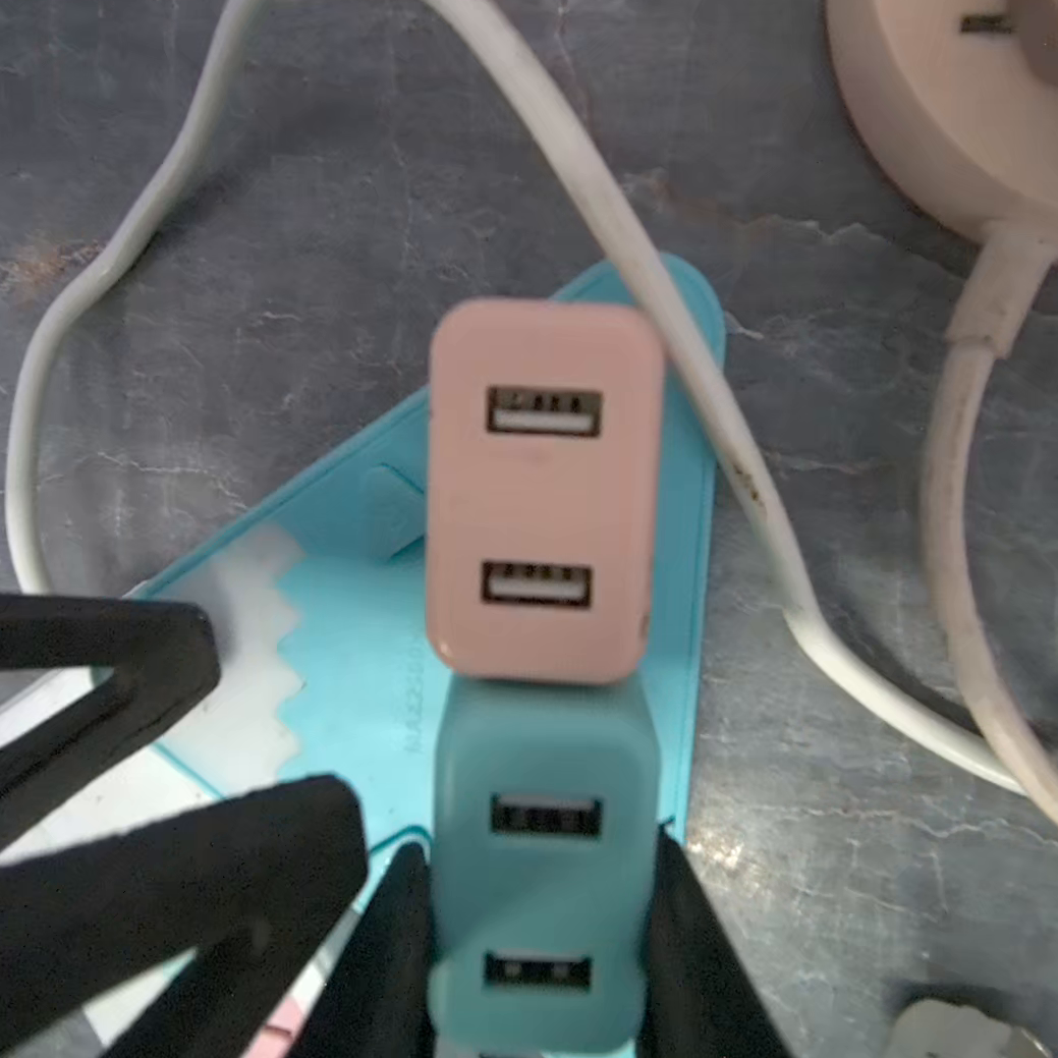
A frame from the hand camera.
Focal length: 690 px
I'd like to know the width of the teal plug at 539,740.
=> 25 mm
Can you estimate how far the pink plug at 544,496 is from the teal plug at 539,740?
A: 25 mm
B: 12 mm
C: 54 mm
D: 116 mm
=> A
